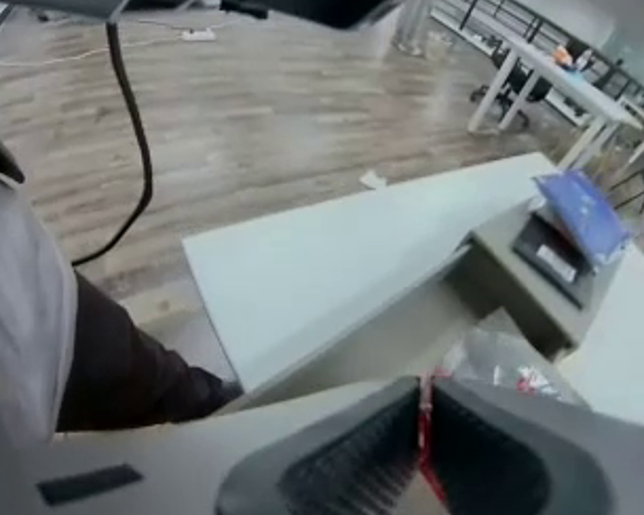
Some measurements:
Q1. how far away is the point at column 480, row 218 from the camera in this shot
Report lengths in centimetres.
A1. About 32.1 centimeters.

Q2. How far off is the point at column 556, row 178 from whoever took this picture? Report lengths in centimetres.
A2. About 22.7 centimeters.

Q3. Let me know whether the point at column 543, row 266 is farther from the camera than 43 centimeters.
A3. No.

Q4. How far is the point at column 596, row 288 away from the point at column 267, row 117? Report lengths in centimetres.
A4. About 168.4 centimeters.

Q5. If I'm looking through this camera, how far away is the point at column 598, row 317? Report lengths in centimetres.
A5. About 26.7 centimeters.

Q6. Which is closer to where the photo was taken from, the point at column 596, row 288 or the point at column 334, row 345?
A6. The point at column 334, row 345.

